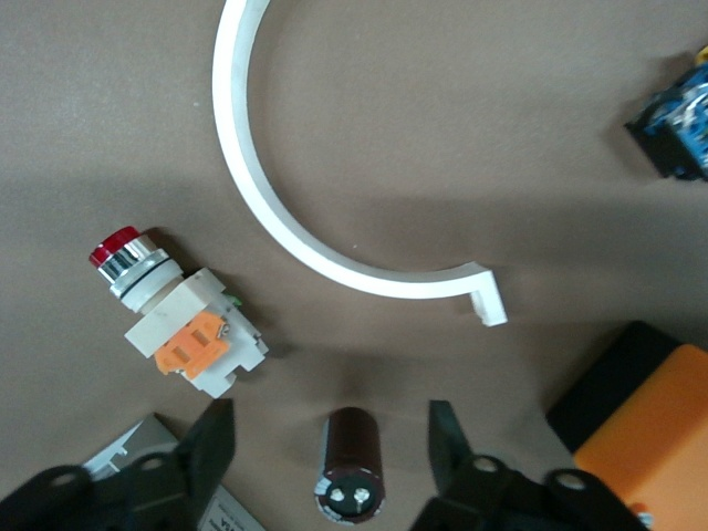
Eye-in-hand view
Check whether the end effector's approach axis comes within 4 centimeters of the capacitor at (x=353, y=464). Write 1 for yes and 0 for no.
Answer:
1
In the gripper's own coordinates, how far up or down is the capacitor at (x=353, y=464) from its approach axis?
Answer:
down by 2.1 centimeters
